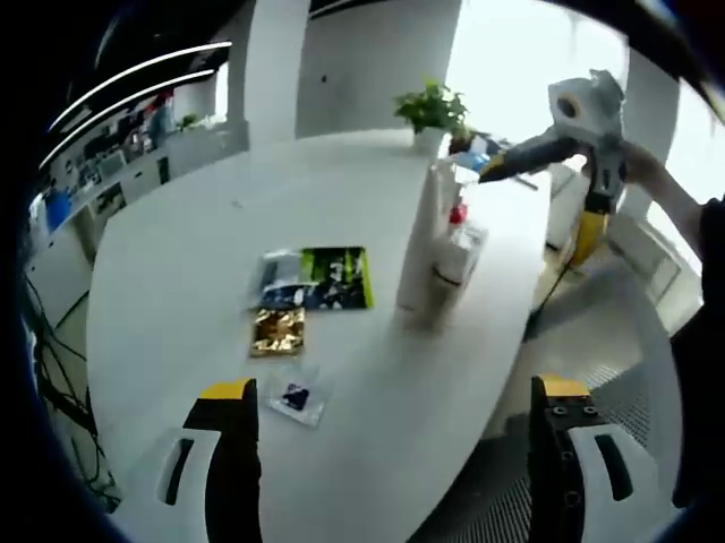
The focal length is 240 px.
Query: what depth is the spot at pixel (x=331, y=80) at
No need to be exact.
Result: Approximately 2.12 m
Query: Is distance camera to the spot at pixel (x=358, y=243) smaller than 0.8 m? Reply YES or NO.
Result: YES
Query: What's the camera depth reading for the spot at pixel (x=483, y=399)? No need to be exact.
Result: Approximately 0.21 m
Query: Can you see whether the spot at pixel (x=420, y=277) or the spot at pixel (x=423, y=128) is farther from the camera?
Result: The spot at pixel (x=423, y=128)
